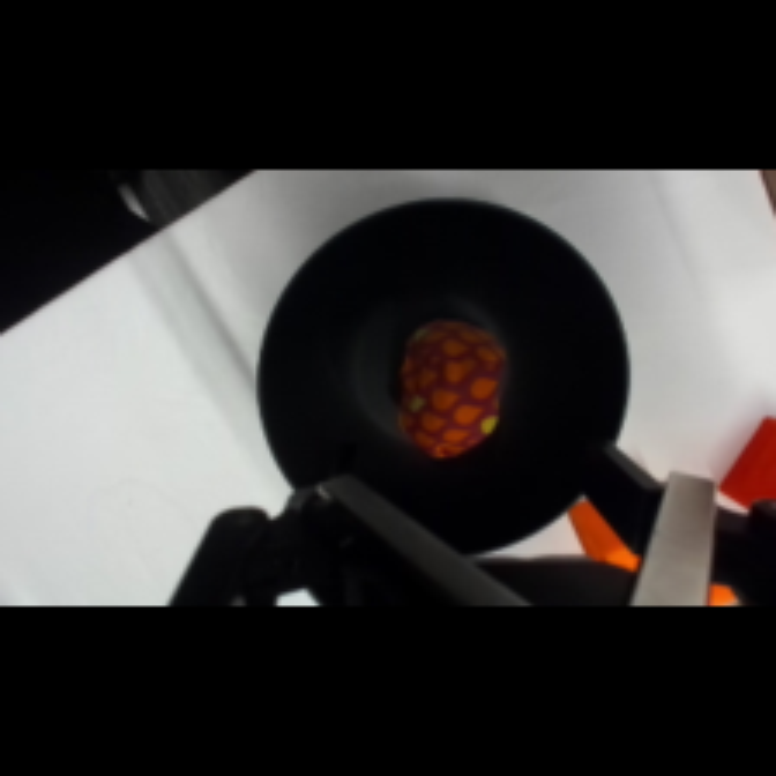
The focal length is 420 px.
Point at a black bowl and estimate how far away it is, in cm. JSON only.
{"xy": [334, 344], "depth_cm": 24.6}
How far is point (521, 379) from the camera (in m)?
0.25
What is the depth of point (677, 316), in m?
0.24
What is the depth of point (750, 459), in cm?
25.3
